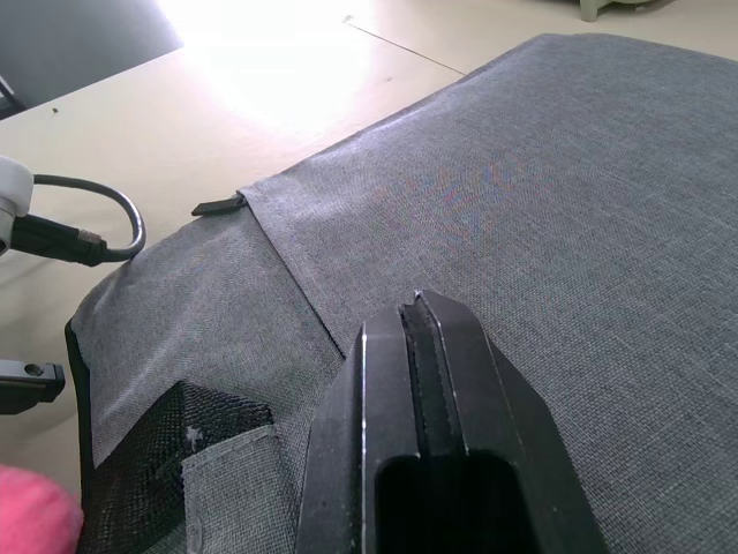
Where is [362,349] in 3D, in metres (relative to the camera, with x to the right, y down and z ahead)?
(-0.001, 0.012, 0.072)

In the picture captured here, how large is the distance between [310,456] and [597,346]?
0.218 ft

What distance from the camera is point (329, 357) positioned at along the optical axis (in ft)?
0.383

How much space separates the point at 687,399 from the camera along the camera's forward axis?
0.086m

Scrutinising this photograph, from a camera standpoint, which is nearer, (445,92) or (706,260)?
(706,260)

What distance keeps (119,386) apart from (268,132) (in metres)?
0.213

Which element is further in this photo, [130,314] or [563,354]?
[130,314]

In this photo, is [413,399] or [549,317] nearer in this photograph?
[413,399]

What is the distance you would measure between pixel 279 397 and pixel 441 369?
62 millimetres

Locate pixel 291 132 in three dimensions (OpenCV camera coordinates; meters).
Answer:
(-0.053, -0.095, 0.302)

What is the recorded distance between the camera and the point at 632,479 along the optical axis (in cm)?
7.9

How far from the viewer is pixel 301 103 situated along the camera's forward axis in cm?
33.2

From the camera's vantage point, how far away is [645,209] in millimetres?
121

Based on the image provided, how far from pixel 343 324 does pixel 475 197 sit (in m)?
0.058

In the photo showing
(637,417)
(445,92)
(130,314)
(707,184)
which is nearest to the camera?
(637,417)

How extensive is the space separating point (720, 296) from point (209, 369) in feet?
0.420

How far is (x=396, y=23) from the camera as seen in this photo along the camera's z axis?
0.395m

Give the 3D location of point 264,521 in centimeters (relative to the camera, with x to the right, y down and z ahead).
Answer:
(-2.1, 4.8, 8.9)

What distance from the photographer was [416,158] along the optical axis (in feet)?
0.540

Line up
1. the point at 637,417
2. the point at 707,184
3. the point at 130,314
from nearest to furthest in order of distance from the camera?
1. the point at 637,417
2. the point at 707,184
3. the point at 130,314

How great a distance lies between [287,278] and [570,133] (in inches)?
4.22

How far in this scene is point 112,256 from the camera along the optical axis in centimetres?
22.6

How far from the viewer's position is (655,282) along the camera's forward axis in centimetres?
10.4
